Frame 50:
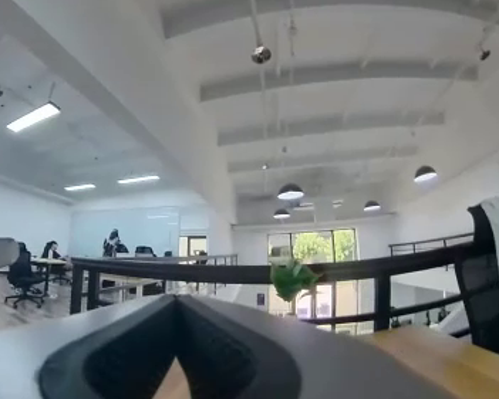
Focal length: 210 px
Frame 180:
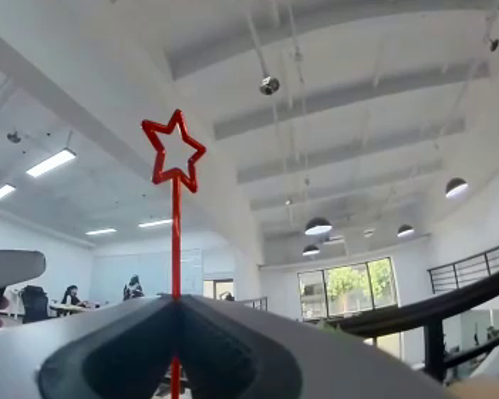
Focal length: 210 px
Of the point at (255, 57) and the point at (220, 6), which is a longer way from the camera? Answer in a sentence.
In terms of distance to the camera, between the point at (255, 57) and the point at (220, 6) the larger belongs to the point at (255, 57).
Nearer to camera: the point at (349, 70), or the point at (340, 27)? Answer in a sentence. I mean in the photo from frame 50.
Between the point at (349, 70) and the point at (340, 27), the one that comes first in depth is the point at (340, 27).
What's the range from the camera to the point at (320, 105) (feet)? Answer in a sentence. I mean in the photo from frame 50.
In camera coordinates, the point at (320, 105) has a depth of 13.2 ft.
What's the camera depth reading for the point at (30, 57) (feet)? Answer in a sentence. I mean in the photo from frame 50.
The range from the camera to the point at (30, 57) is 5.1 ft.
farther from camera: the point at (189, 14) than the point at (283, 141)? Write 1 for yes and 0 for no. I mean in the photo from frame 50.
0
